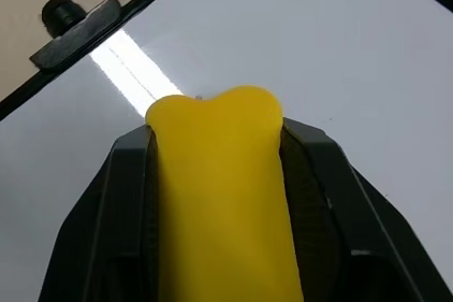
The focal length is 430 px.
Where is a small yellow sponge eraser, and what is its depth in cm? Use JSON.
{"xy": [228, 271], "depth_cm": 8.3}
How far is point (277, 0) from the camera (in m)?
0.134
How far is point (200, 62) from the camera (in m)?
0.129
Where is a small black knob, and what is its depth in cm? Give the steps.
Location: (61, 13)
Endpoints: (44, 25), (74, 3)
Span in pixels = sqrt((74 - 44)^2 + (25 - 3)^2) = 37 px
Actual span: about 1.2 cm
Distance = focal length * actual span / span in pixels = 430 * 1.2 / 37 = 13.9 cm
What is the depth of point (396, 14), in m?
0.128
